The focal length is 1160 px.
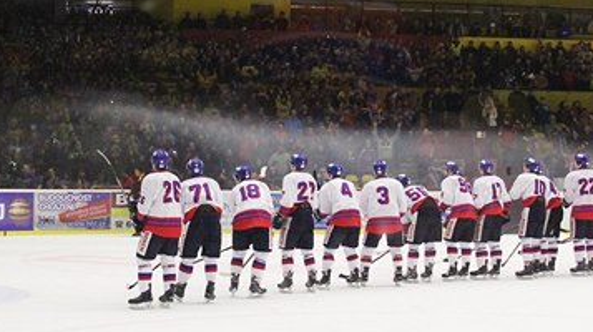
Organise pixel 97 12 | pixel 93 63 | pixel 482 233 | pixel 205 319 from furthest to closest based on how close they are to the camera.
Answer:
pixel 97 12
pixel 93 63
pixel 482 233
pixel 205 319

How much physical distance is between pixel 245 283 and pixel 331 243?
109cm

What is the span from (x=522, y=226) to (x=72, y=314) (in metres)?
6.00

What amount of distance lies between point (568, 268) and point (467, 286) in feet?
9.72

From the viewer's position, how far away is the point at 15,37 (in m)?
22.7

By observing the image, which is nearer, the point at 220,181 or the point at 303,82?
the point at 220,181

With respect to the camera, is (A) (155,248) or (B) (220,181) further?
(B) (220,181)

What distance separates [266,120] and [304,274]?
728 cm

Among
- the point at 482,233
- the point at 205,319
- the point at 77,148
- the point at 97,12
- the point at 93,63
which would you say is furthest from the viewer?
the point at 97,12

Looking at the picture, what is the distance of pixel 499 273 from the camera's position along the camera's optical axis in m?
13.2

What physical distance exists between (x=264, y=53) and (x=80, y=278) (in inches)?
504

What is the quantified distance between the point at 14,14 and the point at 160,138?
24.0 ft

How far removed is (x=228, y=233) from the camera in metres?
19.4

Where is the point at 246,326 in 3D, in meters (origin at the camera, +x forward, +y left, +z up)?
(8.62, 0.37, -1.19)

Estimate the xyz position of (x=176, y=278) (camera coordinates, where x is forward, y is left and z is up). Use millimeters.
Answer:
(10032, 1039, -974)

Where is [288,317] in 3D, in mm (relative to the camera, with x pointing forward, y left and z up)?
(9199, 65, -1207)

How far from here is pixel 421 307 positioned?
32.9 ft

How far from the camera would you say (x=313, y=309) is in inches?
386

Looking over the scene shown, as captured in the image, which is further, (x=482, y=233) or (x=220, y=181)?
(x=220, y=181)

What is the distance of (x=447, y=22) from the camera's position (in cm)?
2747

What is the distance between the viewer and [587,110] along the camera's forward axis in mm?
25280

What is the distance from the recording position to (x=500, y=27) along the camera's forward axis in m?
27.5

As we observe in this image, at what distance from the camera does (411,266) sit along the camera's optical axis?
12.5 meters
